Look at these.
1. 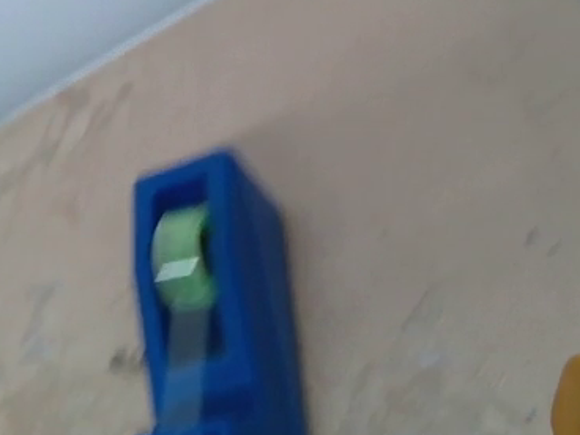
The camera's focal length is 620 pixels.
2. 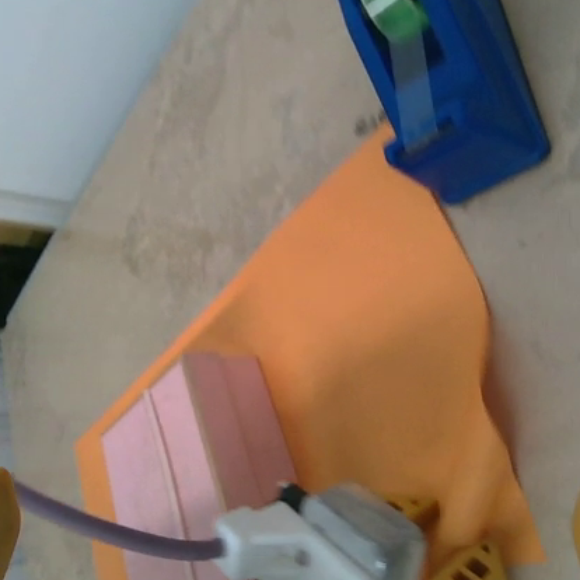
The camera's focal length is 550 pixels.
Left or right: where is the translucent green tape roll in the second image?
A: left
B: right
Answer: B
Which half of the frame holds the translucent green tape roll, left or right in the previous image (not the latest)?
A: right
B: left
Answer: B
